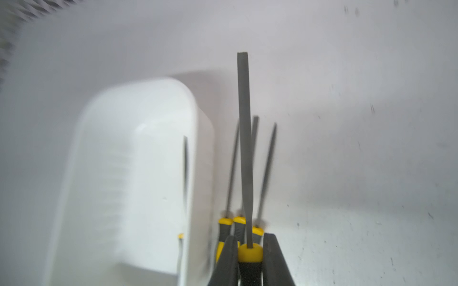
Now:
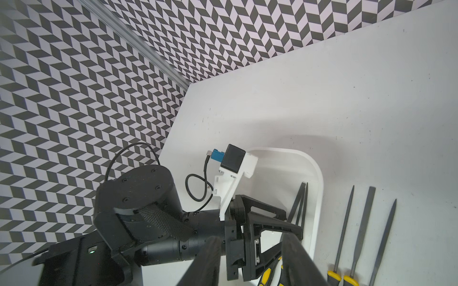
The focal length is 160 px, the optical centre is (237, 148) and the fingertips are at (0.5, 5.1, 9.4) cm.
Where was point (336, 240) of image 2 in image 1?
[225, 184]
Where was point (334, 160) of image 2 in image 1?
[218, 94]
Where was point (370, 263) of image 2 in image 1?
[258, 195]
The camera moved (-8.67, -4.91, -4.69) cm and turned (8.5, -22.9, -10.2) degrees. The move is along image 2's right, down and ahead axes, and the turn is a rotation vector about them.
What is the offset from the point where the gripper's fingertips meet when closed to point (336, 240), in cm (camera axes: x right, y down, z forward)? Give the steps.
In image 1: (225, 184)
Lens distortion: small
Without the rotation = (225, 184) rotated by (-8.5, 22.9, 10.2) degrees = (282, 215)
Shift in x = 282 − 336 = -54 px
Pixels from centre = 282 − 237 = 45 px
Depth = (focal length × move right − pixels from centre × move ahead) ÷ shift = (160 × (-8.67) − 45 × (-4.69)) ÷ (-54) = (-1387.2 − (-211.05)) ÷ (-54) = -1176.15 ÷ (-54) = 21.8 cm
Right of the camera ≈ 13.3 cm
Down from the camera ≈ 11.7 cm
Offset = (right, down, depth) − fingertips = (13.3, 11.7, 21.8) − (0.5, 5.1, 9.4) = (12.8, 6.6, 12.4) cm
Between the fingers? no
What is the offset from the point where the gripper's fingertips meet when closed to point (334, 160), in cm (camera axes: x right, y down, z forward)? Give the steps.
In image 1: (218, 94)
Lens distortion: small
Without the rotation = (218, 94) rotated by (-8.5, 22.9, 10.2) degrees = (291, 121)
Shift in x = 291 − 334 = -43 px
Pixels from centre = 291 − 237 = 54 px
Depth = (focal length × move right − pixels from centre × move ahead) ÷ shift = (160 × (-8.67) − 54 × (-4.69)) ÷ (-43) = (-1387.2 − (-253.26)) ÷ (-43) = -1133.94 ÷ (-43) = 26.4 cm
Right of the camera ≈ 15.8 cm
Down from the camera ≈ 1.8 cm
Offset = (right, down, depth) − fingertips = (15.8, 1.8, 26.4) − (0.5, 5.1, 9.4) = (15.3, -3.3, 17.0) cm
Between the fingers? no
